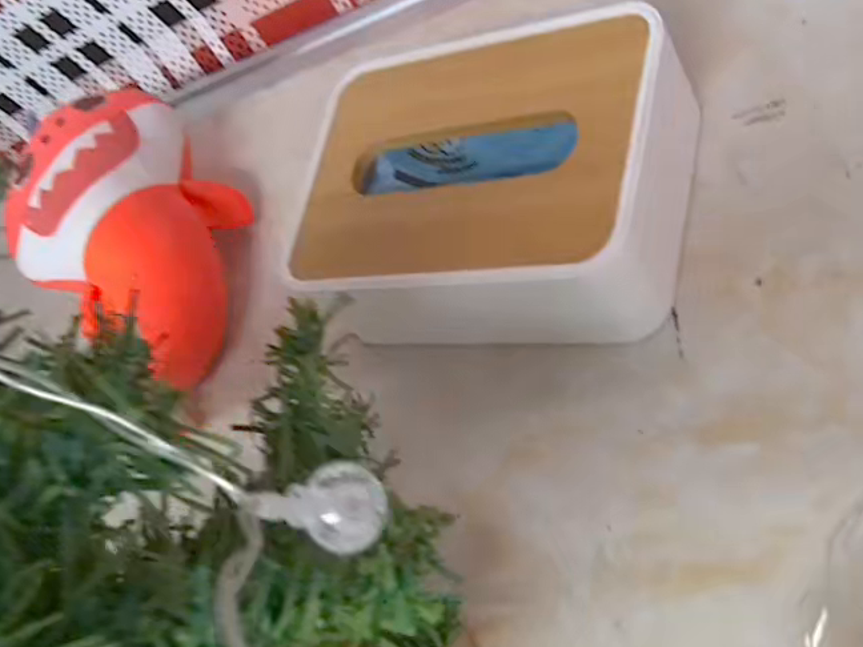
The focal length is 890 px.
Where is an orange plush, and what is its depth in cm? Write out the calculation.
Location: (119, 217)
Edge pixels: (28, 154), (225, 282)
Size in pixels = √((225 - 28)² + (282 - 154)²) = 235 px
Real size ≈ 14.1 cm
Depth = focal length · real size / size in pixels = 890 · 14.1 / 235 = 53.4 cm
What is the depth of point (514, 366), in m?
0.418
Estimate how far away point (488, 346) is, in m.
0.431
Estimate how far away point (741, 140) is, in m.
0.403
